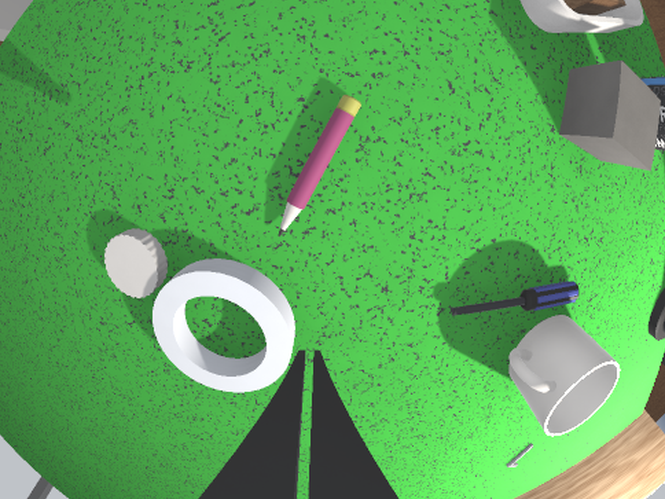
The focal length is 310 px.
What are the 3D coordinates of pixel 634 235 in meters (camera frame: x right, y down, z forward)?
(0.321, -0.014, 0.214)

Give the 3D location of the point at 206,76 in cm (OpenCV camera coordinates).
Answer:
(-8.4, -11.7, 17.3)

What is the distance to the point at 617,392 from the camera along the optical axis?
0.301 meters

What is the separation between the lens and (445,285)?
226 millimetres

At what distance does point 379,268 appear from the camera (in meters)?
0.221

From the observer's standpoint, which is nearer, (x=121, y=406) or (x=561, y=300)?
(x=561, y=300)

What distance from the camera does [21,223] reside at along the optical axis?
20.2cm

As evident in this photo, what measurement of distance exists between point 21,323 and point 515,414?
2.108 ft

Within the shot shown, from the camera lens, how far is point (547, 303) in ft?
0.698

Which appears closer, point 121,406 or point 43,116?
point 43,116

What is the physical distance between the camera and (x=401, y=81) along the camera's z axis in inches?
6.96

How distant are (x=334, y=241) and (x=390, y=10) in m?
0.167

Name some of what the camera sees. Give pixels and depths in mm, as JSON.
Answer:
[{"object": "mug", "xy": [564, 369], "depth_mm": 188}, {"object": "cube", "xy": [612, 114], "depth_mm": 128}, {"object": "hex key", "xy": [518, 455], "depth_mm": 322}, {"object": "cap", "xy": [136, 263], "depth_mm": 199}, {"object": "screwdriver", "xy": [529, 298], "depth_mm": 214}, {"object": "marker", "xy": [319, 158], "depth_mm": 182}]

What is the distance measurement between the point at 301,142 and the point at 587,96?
0.706ft

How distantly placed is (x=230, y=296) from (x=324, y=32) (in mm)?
189

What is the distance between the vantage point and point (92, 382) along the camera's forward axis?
271mm

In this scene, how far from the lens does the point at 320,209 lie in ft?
0.675
